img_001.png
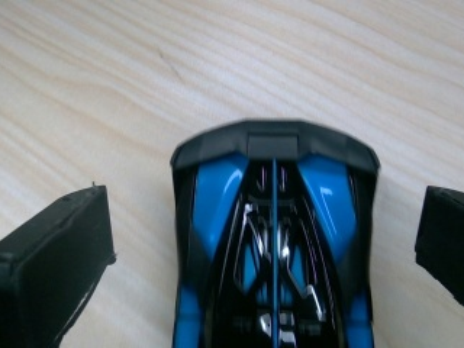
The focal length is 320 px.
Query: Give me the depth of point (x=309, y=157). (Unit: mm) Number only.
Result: 100
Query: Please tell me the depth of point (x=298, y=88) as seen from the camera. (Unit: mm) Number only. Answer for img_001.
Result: 150
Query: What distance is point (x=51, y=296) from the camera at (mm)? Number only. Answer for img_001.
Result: 63
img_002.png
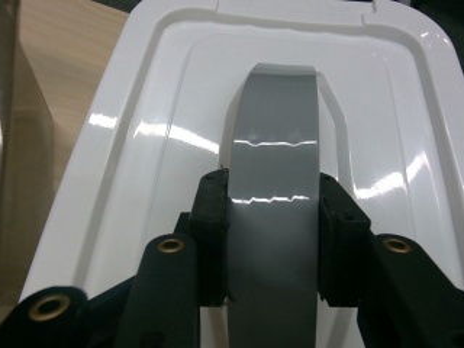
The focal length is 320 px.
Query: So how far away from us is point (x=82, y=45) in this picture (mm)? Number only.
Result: 361
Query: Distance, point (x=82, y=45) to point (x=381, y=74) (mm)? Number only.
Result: 333
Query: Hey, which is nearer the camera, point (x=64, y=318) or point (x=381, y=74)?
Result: point (x=64, y=318)
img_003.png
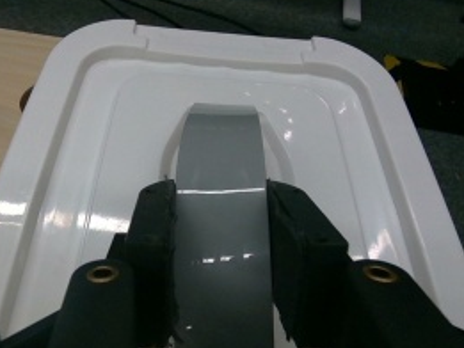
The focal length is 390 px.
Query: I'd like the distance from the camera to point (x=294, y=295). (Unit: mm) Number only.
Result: 80
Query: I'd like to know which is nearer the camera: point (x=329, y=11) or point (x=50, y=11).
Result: point (x=50, y=11)
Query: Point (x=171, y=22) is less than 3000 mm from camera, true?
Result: Yep
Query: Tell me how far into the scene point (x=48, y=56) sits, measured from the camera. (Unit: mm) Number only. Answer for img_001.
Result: 162
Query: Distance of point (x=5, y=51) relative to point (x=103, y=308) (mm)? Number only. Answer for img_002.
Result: 175
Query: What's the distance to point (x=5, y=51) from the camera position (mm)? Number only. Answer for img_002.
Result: 173
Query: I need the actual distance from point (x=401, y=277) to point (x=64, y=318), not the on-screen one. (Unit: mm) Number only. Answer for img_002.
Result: 63
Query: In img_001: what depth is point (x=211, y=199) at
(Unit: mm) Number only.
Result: 85
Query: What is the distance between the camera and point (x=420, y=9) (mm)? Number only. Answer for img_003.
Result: 1749
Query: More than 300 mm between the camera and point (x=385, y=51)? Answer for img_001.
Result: Nope
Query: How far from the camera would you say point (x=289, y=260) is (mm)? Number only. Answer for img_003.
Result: 82
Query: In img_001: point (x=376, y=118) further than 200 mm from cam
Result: Nope
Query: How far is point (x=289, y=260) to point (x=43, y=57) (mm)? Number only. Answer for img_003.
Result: 345
